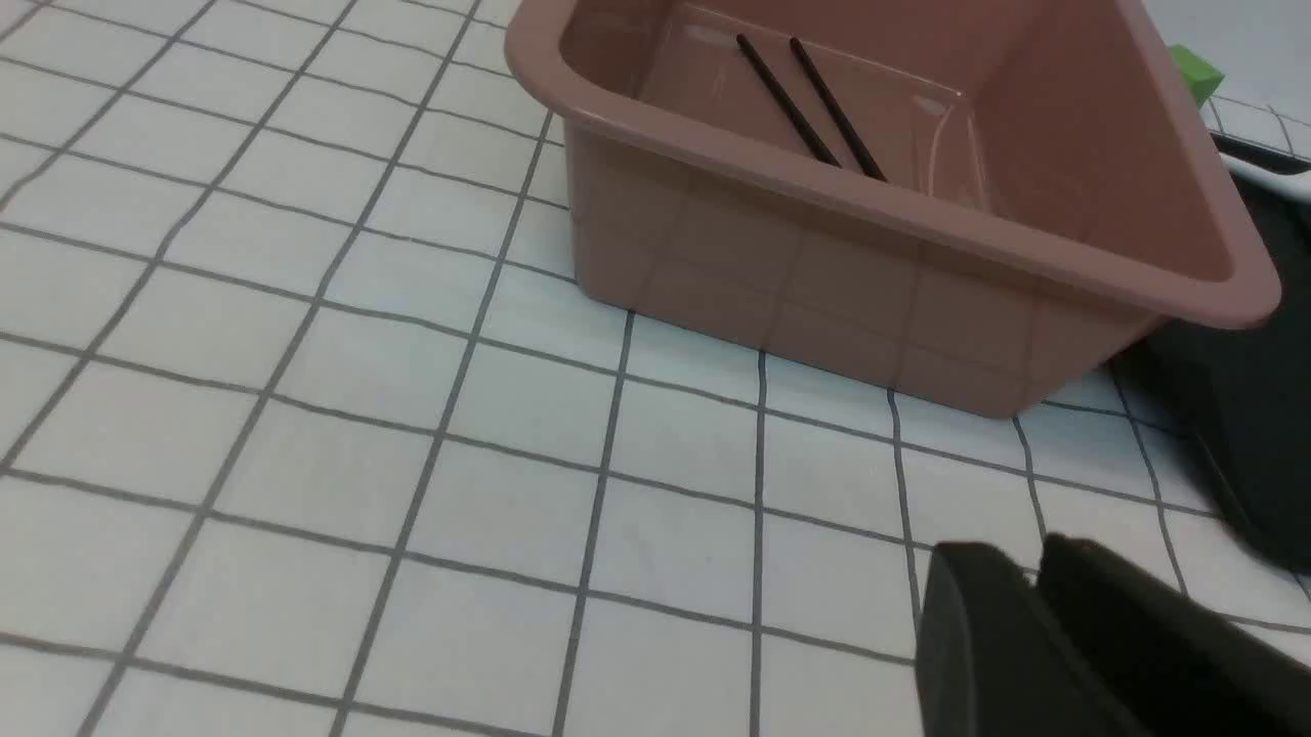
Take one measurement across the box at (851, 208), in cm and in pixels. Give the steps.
Real span ≈ 20.6 cm
Edge pixels: (572, 208), (1245, 208)
Span in pixels = 1245 - 572 = 673 px
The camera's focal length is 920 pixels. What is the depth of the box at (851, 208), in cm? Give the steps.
Distance from the camera = focal length * real span / span in pixels = 920 * 20.6 / 673 = 28.2 cm
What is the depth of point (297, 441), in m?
0.249
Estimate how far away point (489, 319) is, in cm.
29.8
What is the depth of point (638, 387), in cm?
29.4
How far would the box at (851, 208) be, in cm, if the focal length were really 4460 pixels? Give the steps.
Distance from the camera = focal length * real span / span in pixels = 4460 * 20.6 / 673 = 136.5 cm
